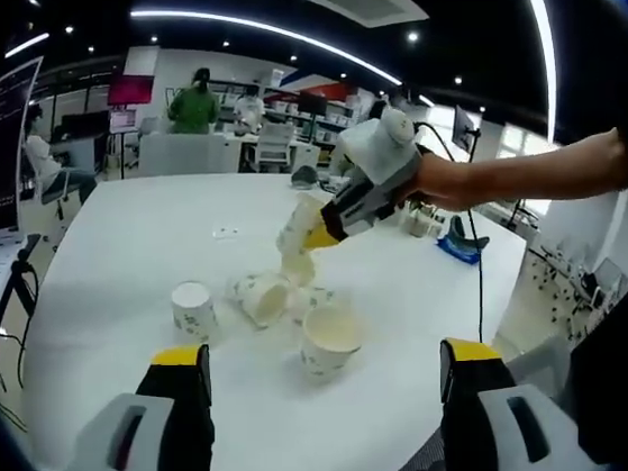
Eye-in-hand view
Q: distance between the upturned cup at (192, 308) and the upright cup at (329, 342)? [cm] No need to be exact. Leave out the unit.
17

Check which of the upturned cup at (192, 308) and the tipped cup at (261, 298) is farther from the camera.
tipped cup

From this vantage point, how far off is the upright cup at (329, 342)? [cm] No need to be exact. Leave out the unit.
24

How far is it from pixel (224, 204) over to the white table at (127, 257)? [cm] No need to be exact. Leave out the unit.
40

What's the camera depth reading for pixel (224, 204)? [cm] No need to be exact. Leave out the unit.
76

